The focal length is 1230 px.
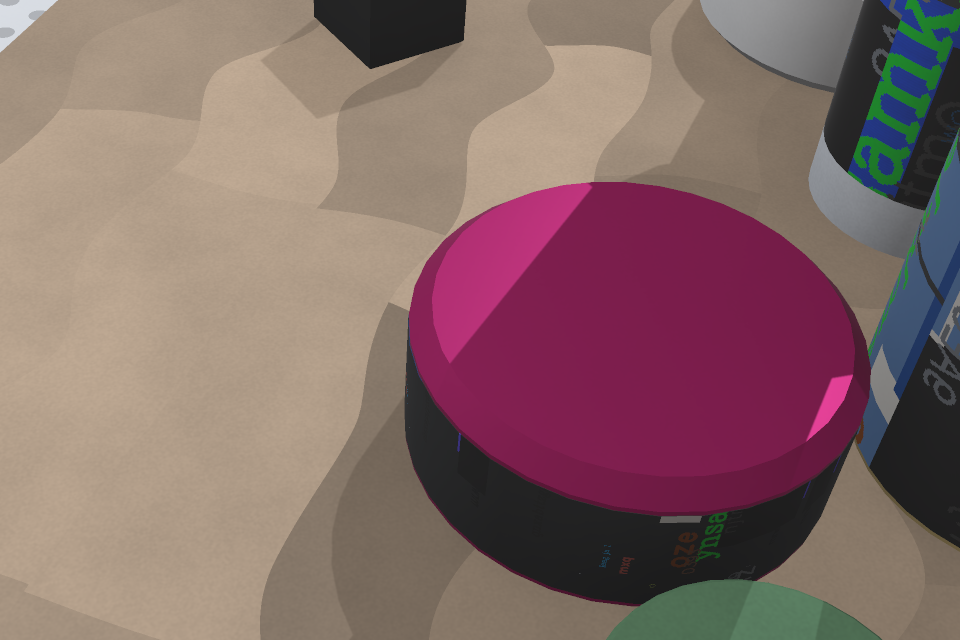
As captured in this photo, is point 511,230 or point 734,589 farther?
point 511,230

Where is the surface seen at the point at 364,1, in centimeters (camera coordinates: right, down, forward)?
(-3.1, -8.5, 32.6)

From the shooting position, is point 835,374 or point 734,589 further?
point 835,374

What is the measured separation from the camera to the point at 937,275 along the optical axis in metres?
0.212

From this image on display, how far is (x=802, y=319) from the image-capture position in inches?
8.88

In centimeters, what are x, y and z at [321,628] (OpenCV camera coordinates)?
(-2.7, 5.3, 21.2)

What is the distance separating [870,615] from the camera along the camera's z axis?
22.2cm

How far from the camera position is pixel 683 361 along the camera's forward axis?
0.215 metres

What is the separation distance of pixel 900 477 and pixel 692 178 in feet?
0.353

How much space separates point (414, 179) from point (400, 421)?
0.262 ft

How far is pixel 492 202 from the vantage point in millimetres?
300

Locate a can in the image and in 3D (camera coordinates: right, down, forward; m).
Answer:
[629, 389], at (0.025, 0.012, 0.210)

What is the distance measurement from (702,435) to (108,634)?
0.346ft

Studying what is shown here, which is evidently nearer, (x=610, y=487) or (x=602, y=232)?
(x=610, y=487)

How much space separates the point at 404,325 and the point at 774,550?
3.70 inches

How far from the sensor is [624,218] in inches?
9.57

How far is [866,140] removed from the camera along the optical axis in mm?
285

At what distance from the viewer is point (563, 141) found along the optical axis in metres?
0.321
